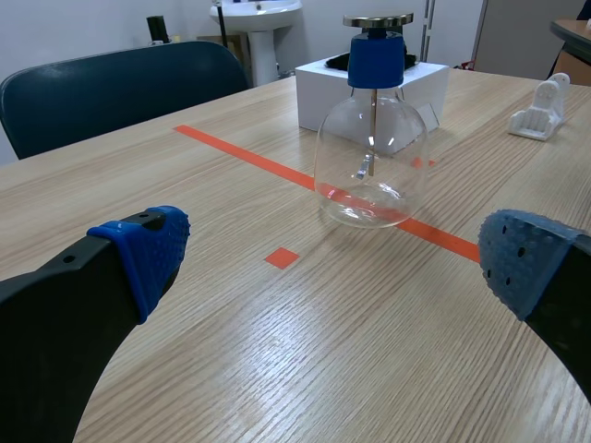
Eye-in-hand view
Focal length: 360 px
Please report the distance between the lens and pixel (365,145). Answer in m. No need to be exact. 0.27 m.
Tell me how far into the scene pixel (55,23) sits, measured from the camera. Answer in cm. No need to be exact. 120 cm.
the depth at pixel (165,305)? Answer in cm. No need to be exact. 26 cm.
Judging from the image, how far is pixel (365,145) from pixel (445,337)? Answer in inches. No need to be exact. 6 in.
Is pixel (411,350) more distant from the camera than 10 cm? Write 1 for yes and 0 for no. 1
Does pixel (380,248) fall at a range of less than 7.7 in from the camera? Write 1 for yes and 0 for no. 0
